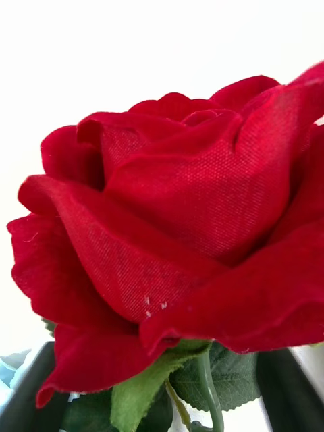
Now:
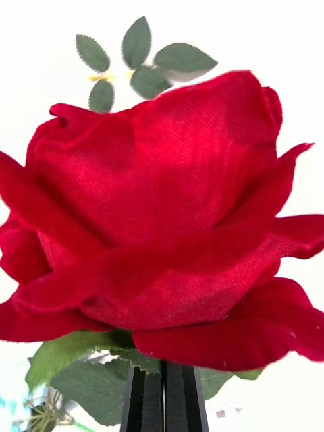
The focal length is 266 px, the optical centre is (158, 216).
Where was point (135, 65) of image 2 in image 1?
out of view
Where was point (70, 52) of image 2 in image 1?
out of view
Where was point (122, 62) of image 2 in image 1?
out of view
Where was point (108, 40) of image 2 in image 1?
out of view
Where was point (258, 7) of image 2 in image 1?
out of view
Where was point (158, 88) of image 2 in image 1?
out of view
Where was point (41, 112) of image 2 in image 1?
out of view
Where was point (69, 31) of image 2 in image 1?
out of view
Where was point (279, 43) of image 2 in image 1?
out of view
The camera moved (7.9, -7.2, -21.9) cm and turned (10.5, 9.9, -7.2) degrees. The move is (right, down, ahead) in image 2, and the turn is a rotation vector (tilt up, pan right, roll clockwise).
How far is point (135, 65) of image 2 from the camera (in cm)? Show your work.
Same point in image 1: out of view, so can't triangulate
Depth by eye ~ 29.8 cm
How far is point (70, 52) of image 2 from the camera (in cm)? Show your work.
Same point in image 1: out of view, so can't triangulate
Depth by eye ~ 29.6 cm
